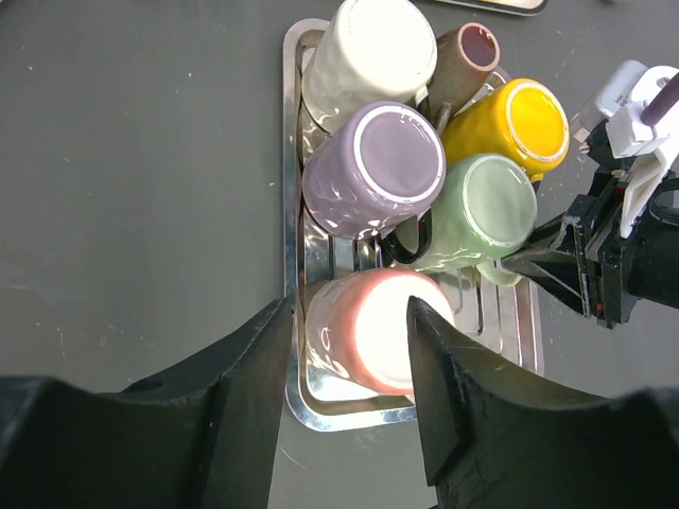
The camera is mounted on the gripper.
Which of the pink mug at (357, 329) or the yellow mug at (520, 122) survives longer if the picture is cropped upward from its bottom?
the yellow mug

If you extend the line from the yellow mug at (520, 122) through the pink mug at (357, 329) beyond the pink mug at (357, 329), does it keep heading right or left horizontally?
left

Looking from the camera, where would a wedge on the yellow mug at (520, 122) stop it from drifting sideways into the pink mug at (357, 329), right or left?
left

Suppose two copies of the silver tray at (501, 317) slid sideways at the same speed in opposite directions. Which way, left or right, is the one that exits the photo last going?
left

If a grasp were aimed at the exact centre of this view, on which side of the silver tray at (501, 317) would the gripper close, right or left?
left

